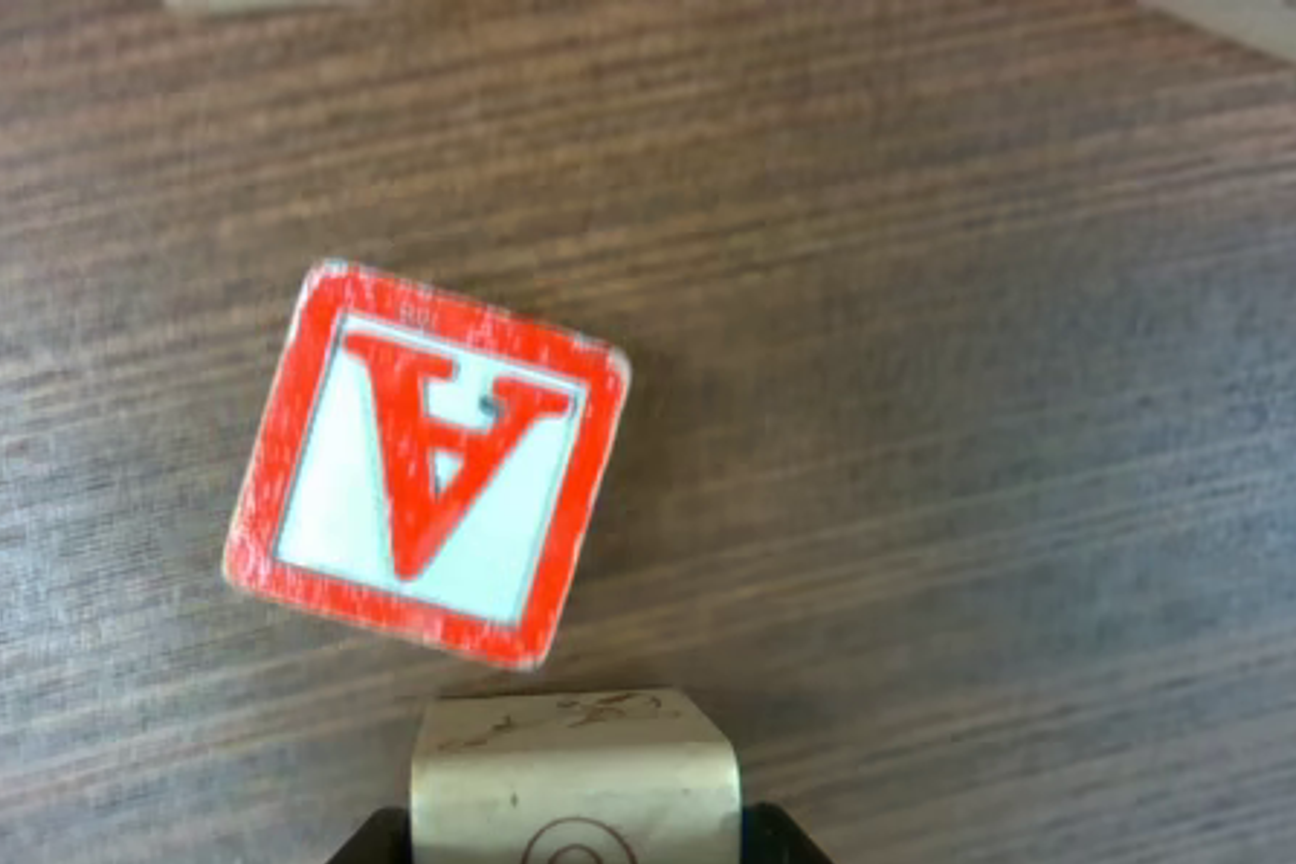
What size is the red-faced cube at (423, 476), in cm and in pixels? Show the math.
Real size ≈ 3.0 cm
Opposite edges: (379, 628), (475, 303)
Apparent size = √((475 - 379)² + (628 - 303)²) = 339 px
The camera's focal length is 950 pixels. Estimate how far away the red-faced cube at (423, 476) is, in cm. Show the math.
Depth = focal length × real size / apparent size = 950 × 3.0 / 339 = 8.4 cm
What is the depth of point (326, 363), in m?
0.08
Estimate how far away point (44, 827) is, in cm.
11.1
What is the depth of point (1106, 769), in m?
0.12
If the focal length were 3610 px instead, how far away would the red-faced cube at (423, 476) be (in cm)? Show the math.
Depth = focal length × real size / apparent size = 3610 × 3.0 / 339 = 31.9 cm
